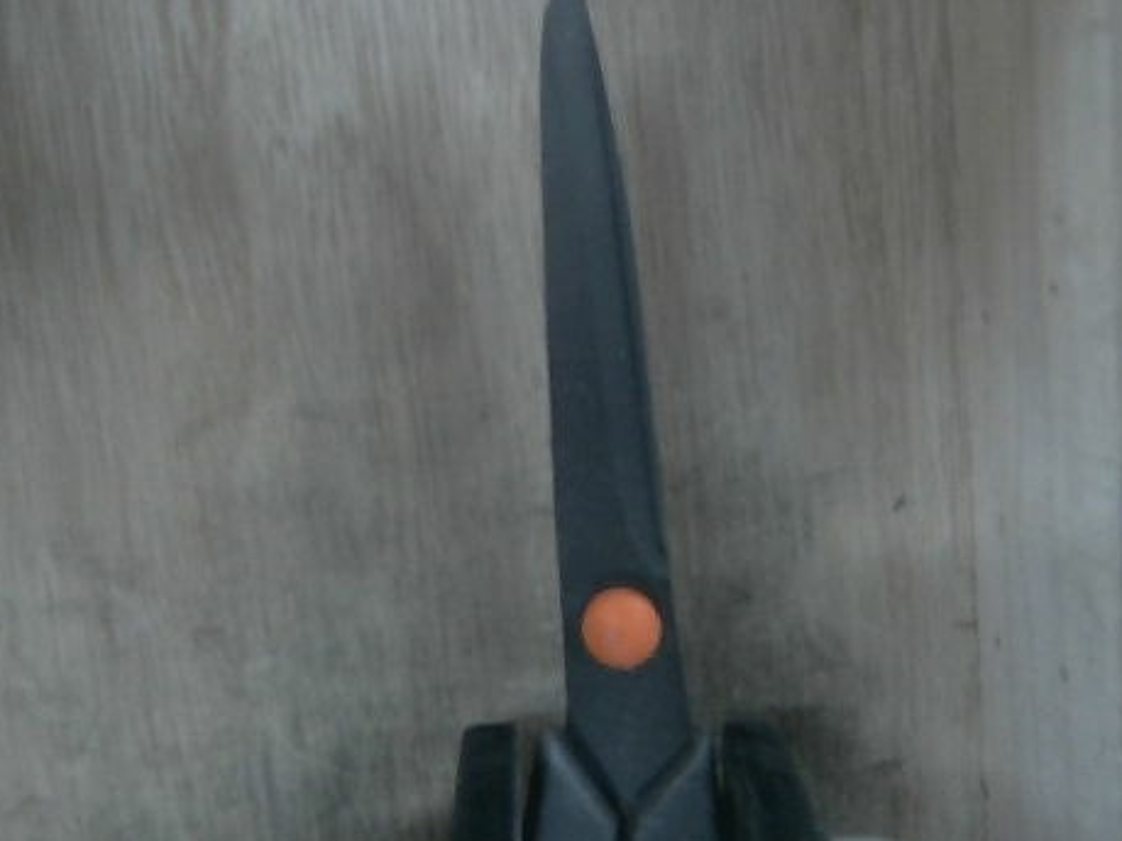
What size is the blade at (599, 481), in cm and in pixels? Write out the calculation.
Real size: about 10.0 cm
Endpoints: (544, 24), (637, 796)
Apparent size = sqrt((637 - 544)^2 + (796 - 24)^2) = 778 px
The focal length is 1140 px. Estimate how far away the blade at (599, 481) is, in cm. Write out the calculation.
Distance = focal length * real size / apparent size = 1140 * 10.0 / 778 = 14.7 cm
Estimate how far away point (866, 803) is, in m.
0.18
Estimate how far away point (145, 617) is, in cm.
16.0
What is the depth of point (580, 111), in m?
0.14
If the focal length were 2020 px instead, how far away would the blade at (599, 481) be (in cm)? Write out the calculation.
Distance = focal length * real size / apparent size = 2020 * 10.0 / 778 = 26.0 cm
